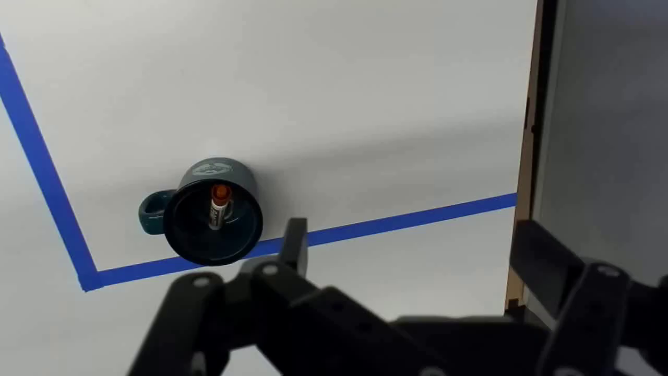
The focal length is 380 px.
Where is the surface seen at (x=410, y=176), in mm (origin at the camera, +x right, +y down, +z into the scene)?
(106, -19, 544)

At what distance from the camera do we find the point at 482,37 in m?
0.488

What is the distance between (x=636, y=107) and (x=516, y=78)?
77.3 cm

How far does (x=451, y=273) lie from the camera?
2.068 feet

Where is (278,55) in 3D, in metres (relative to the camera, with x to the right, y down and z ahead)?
(-0.067, -0.156, 0.446)

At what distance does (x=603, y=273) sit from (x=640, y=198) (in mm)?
1212

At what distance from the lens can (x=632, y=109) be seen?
1.052 meters

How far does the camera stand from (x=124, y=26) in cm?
40.3

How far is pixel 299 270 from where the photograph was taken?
0.130m

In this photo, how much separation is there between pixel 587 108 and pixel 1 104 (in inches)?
54.71

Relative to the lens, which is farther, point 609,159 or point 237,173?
point 609,159

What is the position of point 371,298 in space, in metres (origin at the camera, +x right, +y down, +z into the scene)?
(0.056, 0.175, 0.615)

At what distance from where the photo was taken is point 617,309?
91mm

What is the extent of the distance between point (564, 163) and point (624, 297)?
1.402m

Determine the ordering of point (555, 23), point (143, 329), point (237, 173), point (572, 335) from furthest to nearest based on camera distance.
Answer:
point (555, 23) > point (143, 329) > point (237, 173) > point (572, 335)

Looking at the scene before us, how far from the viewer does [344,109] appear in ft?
1.598

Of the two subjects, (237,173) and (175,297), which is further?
(237,173)

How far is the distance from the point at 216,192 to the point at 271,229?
0.150 m

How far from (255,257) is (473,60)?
39.5 centimetres

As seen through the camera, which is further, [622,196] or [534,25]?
[622,196]

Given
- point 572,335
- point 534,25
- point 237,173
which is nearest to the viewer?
point 572,335

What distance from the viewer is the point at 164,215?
0.393 meters

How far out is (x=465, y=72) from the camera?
0.501 metres
